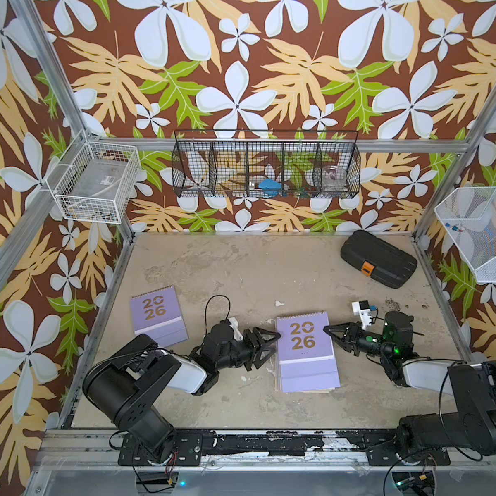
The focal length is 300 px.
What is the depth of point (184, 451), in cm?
74.9
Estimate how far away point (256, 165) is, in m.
0.991
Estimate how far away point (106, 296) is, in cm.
110.4
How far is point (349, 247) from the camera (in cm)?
112.0
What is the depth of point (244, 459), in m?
0.747
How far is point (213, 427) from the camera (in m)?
0.800
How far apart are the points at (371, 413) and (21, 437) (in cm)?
86.1
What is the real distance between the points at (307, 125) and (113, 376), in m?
0.836
